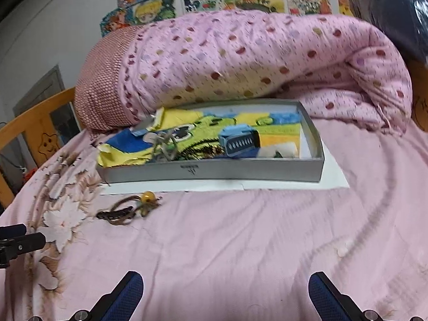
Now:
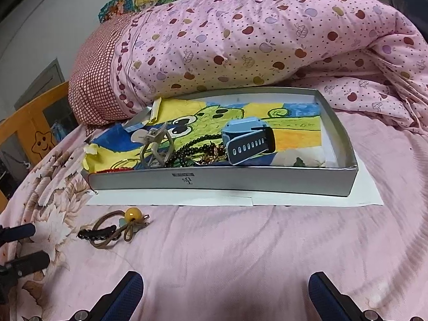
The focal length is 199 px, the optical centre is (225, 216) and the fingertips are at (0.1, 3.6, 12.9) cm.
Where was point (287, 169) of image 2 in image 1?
[269, 160]
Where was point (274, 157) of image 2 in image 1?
[258, 151]
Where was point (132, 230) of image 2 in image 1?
[147, 209]
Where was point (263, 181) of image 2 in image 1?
[251, 170]
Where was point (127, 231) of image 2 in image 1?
[143, 209]
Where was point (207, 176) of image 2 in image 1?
[208, 167]
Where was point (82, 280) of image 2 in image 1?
[102, 250]
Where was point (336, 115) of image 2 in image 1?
[312, 121]
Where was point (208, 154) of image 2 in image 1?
[207, 154]
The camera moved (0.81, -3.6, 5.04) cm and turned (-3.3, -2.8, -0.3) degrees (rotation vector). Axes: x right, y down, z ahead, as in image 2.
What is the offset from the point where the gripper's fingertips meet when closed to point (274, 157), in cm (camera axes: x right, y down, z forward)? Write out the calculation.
Match in image 1: (258, 151)
Lens distortion: too large to triangulate
Estimated depth ≈ 15.0 cm
Right of the camera ≈ 3.8 cm
Down from the camera ≈ -4.7 cm
From the fingertips = (right, down, depth) - fingertips = (3.8, -4.7, 15.0) - (0.1, 3.6, 12.9) = (3.7, -8.3, 2.1) cm
Between the fingers? no
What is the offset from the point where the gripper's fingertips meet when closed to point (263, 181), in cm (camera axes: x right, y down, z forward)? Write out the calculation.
Match in image 1: (251, 170)
Lens distortion: small
Corrected for the turn = (251, 170) rotated by (3.3, 2.8, 0.3) degrees = (262, 158)
Parallax in y = 158 - 181 = -23 px
Pixels from centre = 158 - 216 = -58 px
Depth = (focal length · move down - pixels from centre · move ahead) / parallax = (199 · (-3.6) - (-58) · 5.04) / (-23) = (-716.4 - (-292.32)) / (-23) = -424.08 / (-23) = 18.4 cm
Right of the camera = (x - centre x) · depth / focal length = (263 - 225) · 18.4 / 199 = 3.5 cm
Down from the camera = (y - centre y) · depth / focal length = (181 - 216) · 18.4 / 199 = -3.2 cm
From the fingertips = (right, down, depth) - fingertips = (3.5, -3.2, 18.4) - (0.1, 3.6, 12.9) = (3.4, -6.8, 5.5) cm
Between the fingers? no
